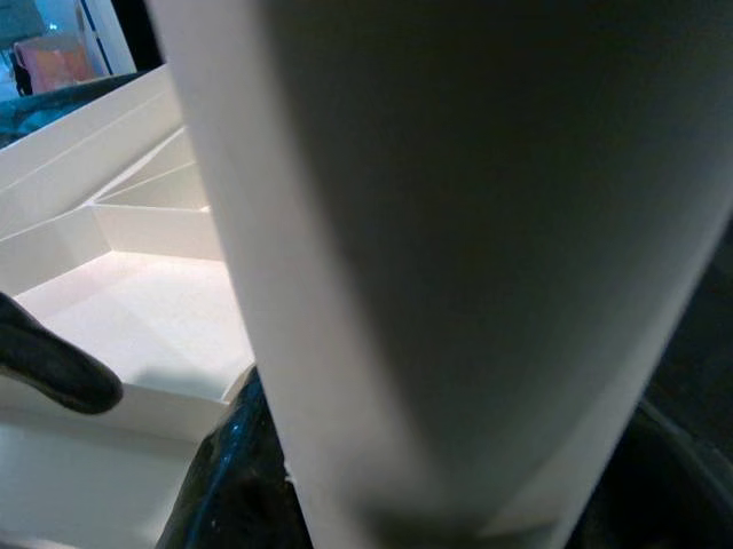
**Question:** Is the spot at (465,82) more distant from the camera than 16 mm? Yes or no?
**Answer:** yes

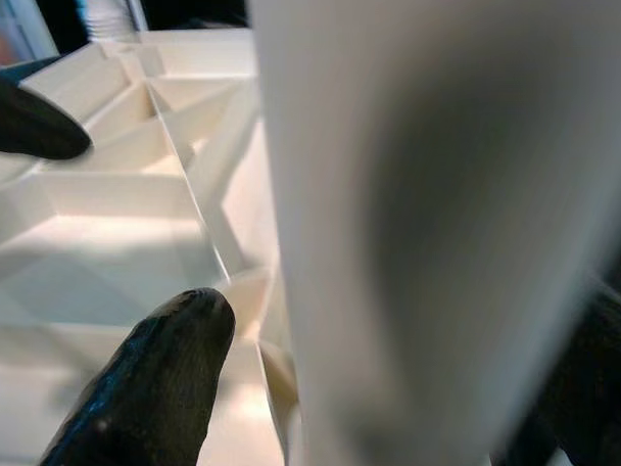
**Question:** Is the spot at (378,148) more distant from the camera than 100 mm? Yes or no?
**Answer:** no

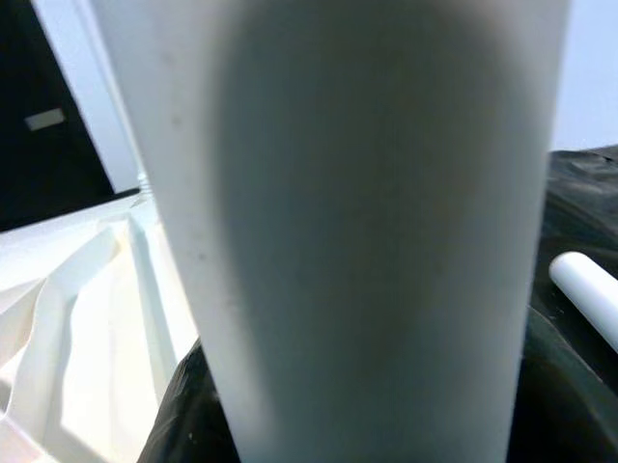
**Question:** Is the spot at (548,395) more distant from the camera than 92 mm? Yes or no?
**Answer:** no

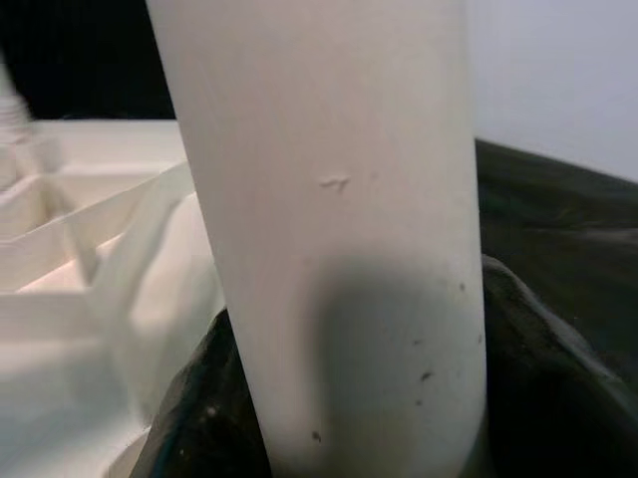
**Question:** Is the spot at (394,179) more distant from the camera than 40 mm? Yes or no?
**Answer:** yes

